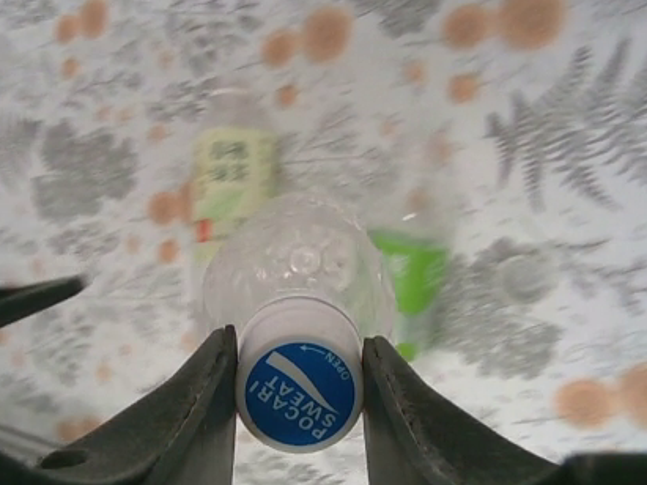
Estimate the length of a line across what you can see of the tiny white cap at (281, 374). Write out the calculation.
Physical span ≈ 2.4 cm
Edges: (236, 374), (361, 374)
Apparent span = 361 - 236 = 125 px
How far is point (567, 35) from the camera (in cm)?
37.0
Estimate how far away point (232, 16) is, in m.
0.50
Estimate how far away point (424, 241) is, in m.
0.42
